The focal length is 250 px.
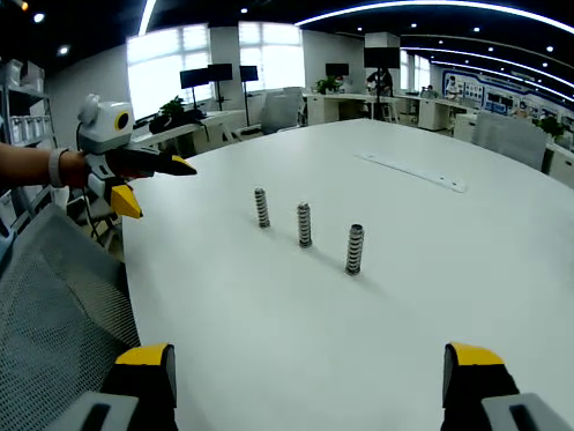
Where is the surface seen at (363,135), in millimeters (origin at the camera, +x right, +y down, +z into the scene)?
(276, -300, 834)

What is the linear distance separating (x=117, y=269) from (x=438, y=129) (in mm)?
6047

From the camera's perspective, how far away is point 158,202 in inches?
19.43

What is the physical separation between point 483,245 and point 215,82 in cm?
505.2

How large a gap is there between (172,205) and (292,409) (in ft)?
1.454

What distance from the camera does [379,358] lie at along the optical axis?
0.166 m

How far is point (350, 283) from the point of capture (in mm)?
247

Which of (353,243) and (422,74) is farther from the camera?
(422,74)

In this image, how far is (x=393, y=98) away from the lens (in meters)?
3.738

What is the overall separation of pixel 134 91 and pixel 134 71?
1.376 ft

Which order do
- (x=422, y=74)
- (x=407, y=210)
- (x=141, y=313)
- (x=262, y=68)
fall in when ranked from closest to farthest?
(x=141, y=313)
(x=407, y=210)
(x=262, y=68)
(x=422, y=74)

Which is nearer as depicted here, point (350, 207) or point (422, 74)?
point (350, 207)

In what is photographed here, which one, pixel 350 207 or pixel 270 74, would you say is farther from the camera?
pixel 270 74

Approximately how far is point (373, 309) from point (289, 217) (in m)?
0.202

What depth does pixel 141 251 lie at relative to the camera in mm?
339

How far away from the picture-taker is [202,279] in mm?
276

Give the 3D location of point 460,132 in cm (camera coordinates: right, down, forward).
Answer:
(195.0, -101.0, 214.6)

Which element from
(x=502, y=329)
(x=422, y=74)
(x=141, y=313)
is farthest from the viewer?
(x=422, y=74)

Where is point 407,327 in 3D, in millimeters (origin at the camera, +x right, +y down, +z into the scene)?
(110, 103, 187)

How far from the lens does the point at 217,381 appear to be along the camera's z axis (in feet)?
0.534

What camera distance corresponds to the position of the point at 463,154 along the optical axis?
64.3 centimetres

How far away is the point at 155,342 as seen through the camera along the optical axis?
0.197 m

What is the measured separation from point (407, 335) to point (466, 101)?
7.470 m
